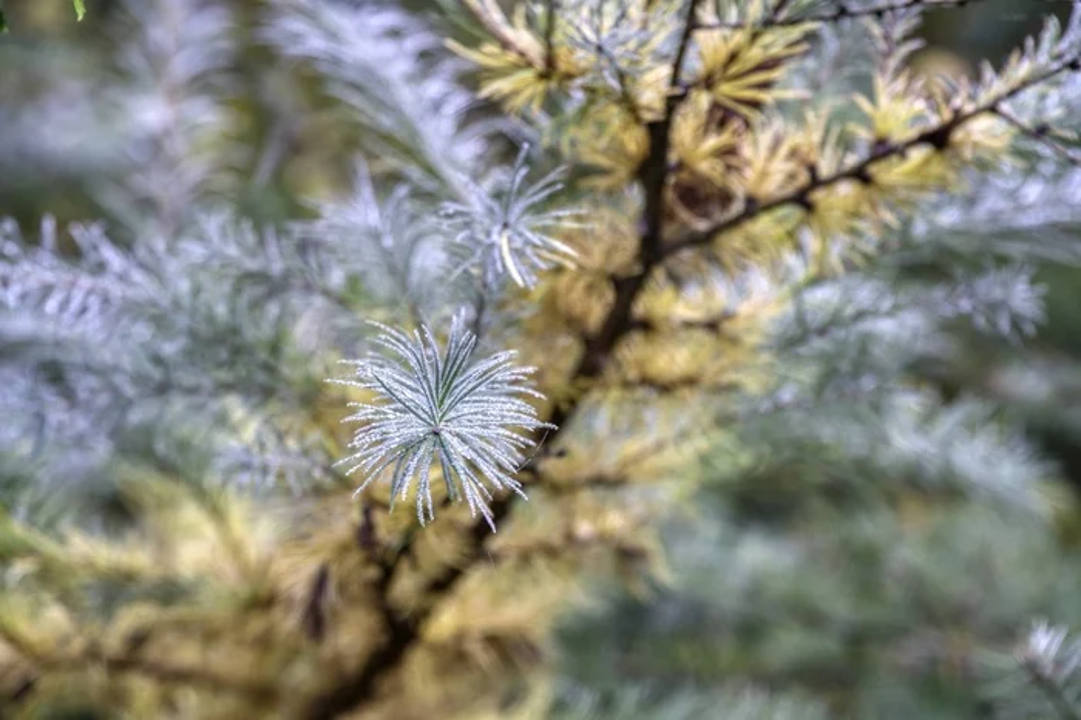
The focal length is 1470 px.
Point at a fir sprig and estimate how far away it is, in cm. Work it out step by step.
Position in the image: (442, 417)
Edges: (351, 363), (522, 459)
Span in pixels = sqrt((522 - 351)^2 + (459 - 363)^2) = 196 px
Real span: about 4.7 cm
Depth = focal length * real span / span in pixels = 1470 * 4.7 / 196 = 35.2 cm
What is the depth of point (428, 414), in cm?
34.6
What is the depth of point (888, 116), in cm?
43.3
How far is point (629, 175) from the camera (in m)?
0.460
